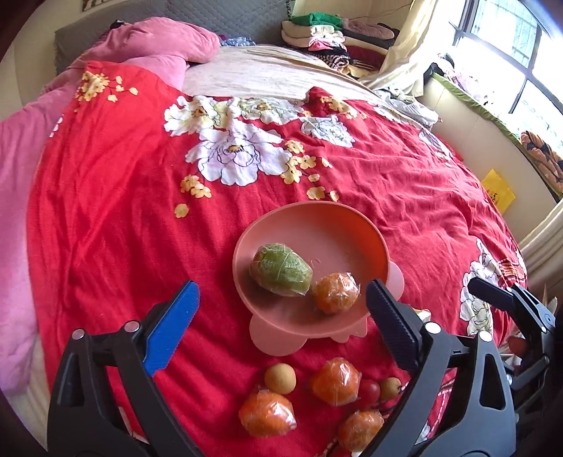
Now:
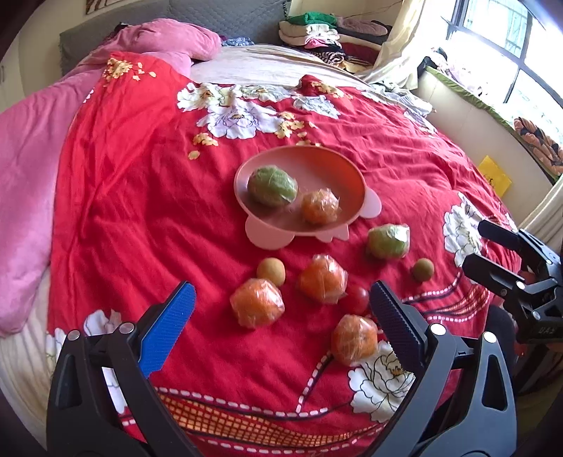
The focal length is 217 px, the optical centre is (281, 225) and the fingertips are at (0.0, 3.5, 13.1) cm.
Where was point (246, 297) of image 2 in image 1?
[257, 421]
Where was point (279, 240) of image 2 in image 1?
[290, 346]
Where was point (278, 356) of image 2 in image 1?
[287, 449]
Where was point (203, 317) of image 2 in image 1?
[212, 426]
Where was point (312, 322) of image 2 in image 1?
[321, 418]
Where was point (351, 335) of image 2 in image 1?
[358, 434]
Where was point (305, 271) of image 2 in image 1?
[318, 373]
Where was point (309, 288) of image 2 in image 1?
[322, 395]
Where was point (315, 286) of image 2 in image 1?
[327, 395]
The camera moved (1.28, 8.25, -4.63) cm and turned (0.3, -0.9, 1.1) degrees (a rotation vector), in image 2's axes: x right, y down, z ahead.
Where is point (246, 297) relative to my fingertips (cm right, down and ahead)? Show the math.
Match in image 1: (257, 421)
Lens distortion: too large to triangulate
Depth ≈ 14.8 cm
Right of the camera ≈ -2.5 cm
Down from the camera ≈ 5.2 cm
From the fingertips = (right, down, depth) - fingertips = (-2.5, 5.2, 14.8) - (0.0, 3.5, 13.1) = (-2.5, 1.7, 1.7) cm
Would closing now pinch that exact spot? no
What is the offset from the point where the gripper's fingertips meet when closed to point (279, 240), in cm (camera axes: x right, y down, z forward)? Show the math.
Match in image 1: (290, 346)
Lens distortion: too large to triangulate
Depth ≈ 20.1 cm
Right of the camera = (x - centre x) · depth / focal length = (279 - 281) · 20.1 / 217 = -0.2 cm
Down from the camera = (y - centre y) · depth / focal length = (240 - 225) · 20.1 / 217 = 1.4 cm
From the fingertips = (right, down, depth) - fingertips = (-0.2, 1.4, 20.1) - (0.0, 3.5, 13.1) = (-0.2, -2.1, 7.0) cm
Would closing now pinch that exact spot? no
